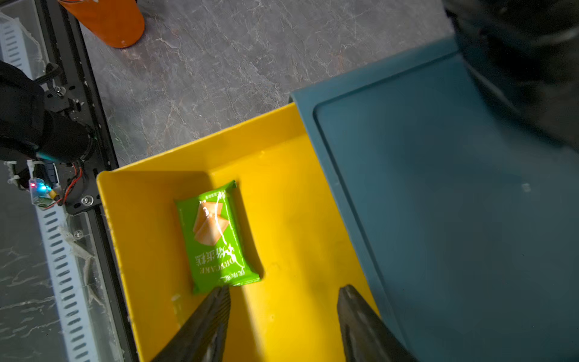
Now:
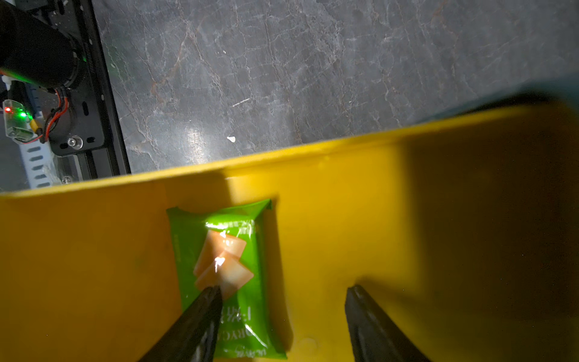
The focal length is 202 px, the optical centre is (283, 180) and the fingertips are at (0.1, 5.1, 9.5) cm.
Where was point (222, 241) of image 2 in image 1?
[209, 207]
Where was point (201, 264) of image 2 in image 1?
[197, 224]
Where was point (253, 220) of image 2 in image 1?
[225, 190]
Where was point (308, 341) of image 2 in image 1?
[273, 266]
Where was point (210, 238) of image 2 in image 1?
[201, 207]
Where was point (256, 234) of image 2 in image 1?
[228, 197]
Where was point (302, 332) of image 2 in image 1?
[268, 262]
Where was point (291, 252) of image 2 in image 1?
[252, 210]
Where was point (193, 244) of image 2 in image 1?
[191, 213]
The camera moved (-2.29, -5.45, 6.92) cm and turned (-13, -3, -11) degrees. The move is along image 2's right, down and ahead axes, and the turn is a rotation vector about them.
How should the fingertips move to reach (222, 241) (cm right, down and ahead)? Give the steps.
In image 1: (209, 207)
Lens distortion: small
Without the rotation = (209, 207) rotated by (13, 3, 11) degrees = (221, 148)
Shift in y = 148 - 241 = -93 px
Pixels from centre = 148 - 180 = -32 px
Depth = (focal length × move down - pixels from centre × move ahead) / shift = (202 × (-5.45) - (-32) × 6.92) / (-93) = (-1100.9 - (-221.44)) / (-93) = -879.46 / (-93) = 9.5 cm
Right of the camera ≈ -2.9 cm
Down from the camera ≈ 2.7 cm
From the fingertips = (right, down, depth) - fingertips = (-2.9, 2.7, 9.5) - (0.1, 5.1, 9.5) = (-3.0, -2.4, 0.0) cm
Between the fingers? no
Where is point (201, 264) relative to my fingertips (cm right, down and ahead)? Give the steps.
In image 1: (197, 224)
Lens distortion: small
Without the rotation = (197, 224) rotated by (13, 3, 11) degrees = (208, 162)
Shift in y = 162 - 264 = -102 px
Pixels from centre = 162 - 180 = -18 px
Depth = (focal length × move down - pixels from centre × move ahead) / shift = (202 × (-5.45) - (-18) × 6.92) / (-102) = (-1100.9 - (-124.56)) / (-102) = -976.34 / (-102) = 9.6 cm
Right of the camera ≈ -3.9 cm
Down from the camera ≈ 3.7 cm
From the fingertips = (right, down, depth) - fingertips = (-3.9, 3.7, 9.6) - (0.1, 5.1, 9.5) = (-4.0, -1.4, 0.1) cm
Between the fingers? maybe
